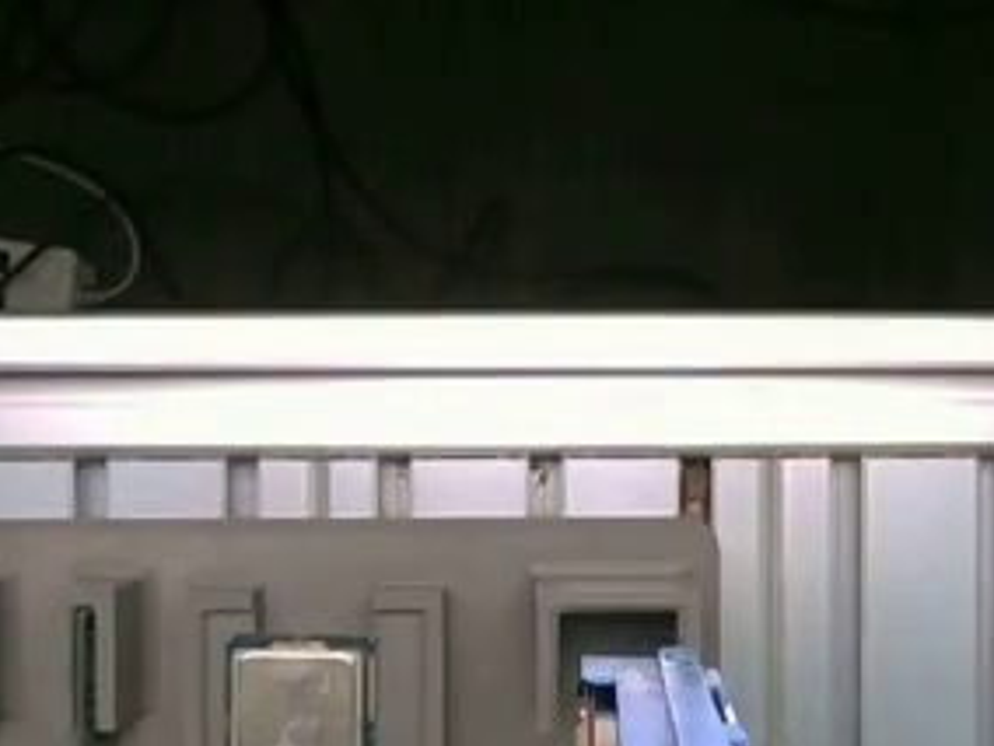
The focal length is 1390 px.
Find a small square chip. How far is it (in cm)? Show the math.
Position in the image: (302, 695)
Edge pixels: (229, 710), (372, 710)
Size in the image = 372 - 229 = 143 px
Physical size ~ 3.6 cm
Depth = focal length * physical size / size in the image = 1390 * 3.6 / 143 = 35.0 cm
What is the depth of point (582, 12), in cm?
120.6
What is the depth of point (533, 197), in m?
1.21
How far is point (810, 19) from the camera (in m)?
1.21
